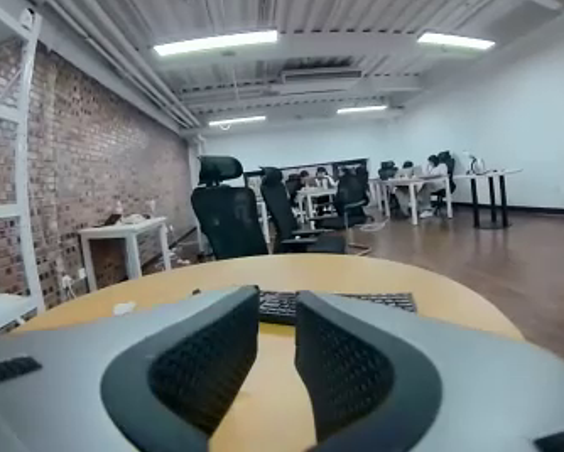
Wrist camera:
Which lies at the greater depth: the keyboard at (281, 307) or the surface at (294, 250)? surface at (294, 250)
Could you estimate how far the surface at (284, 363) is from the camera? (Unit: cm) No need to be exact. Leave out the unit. 38
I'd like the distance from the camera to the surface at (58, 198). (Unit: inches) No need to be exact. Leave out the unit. 67
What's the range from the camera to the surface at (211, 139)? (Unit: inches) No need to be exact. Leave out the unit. 179
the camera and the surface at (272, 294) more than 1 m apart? No
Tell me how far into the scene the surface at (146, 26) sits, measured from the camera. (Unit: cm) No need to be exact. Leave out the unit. 201
